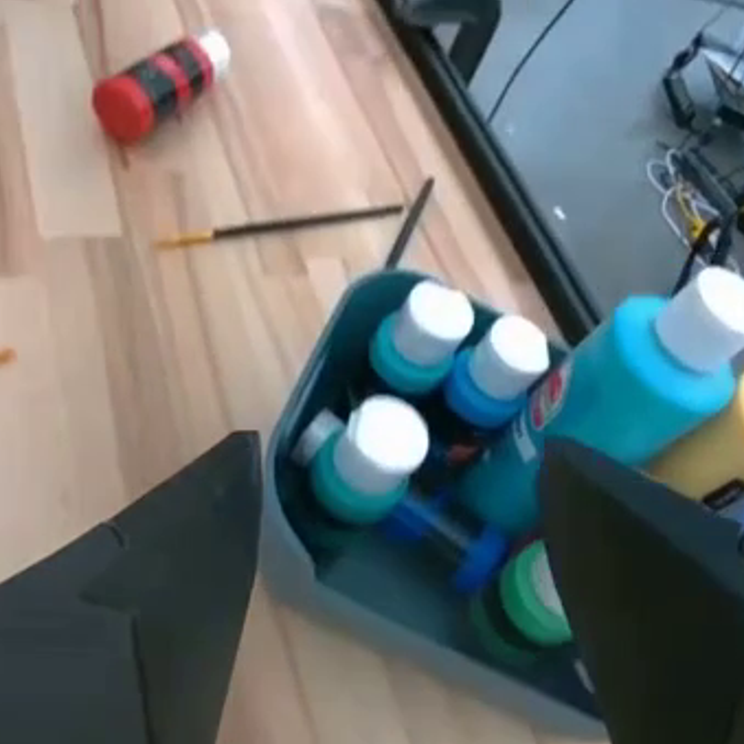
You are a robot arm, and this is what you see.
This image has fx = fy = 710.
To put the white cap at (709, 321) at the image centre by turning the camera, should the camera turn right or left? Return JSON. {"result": "right"}
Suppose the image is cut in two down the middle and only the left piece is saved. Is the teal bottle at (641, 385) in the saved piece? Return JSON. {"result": "no"}
